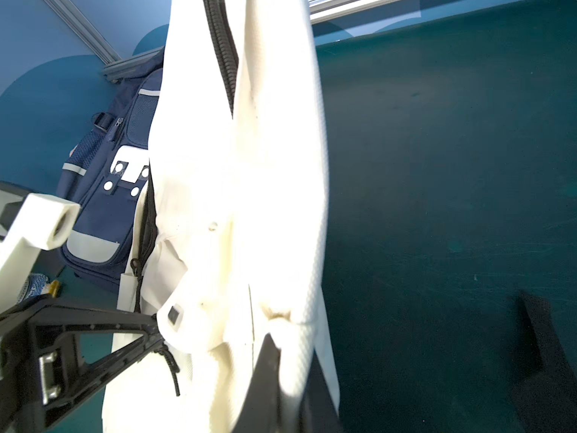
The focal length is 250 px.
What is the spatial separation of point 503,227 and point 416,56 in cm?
29.7

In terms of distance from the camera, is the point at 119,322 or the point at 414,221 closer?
the point at 119,322

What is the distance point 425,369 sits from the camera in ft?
0.775

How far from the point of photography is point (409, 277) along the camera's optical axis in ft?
0.907

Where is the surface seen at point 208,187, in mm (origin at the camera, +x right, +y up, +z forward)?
(-65, 22, 201)

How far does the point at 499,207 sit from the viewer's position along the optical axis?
27.8cm

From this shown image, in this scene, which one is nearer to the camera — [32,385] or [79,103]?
[32,385]

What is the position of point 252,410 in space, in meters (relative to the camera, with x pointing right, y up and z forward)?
(-0.009, -0.045, 0.063)

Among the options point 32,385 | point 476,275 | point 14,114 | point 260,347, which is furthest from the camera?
point 14,114

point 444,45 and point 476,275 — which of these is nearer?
point 476,275

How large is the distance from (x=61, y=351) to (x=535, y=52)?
1.914 ft

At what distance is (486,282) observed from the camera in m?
0.251

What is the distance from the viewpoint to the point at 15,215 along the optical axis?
0.154 m

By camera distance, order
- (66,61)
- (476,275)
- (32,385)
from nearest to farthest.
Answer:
(32,385) → (476,275) → (66,61)

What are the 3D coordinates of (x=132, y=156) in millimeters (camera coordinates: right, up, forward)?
(-278, 99, 433)

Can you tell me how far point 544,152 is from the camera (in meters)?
0.289

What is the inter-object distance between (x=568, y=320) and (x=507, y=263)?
0.176 feet

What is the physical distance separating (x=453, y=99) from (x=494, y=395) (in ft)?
1.072

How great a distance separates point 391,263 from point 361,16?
0.423 meters

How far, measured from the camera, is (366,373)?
0.249 metres

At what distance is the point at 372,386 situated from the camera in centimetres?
24.3

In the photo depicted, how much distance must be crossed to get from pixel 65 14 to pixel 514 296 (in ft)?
3.362

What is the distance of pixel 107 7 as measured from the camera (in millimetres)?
600
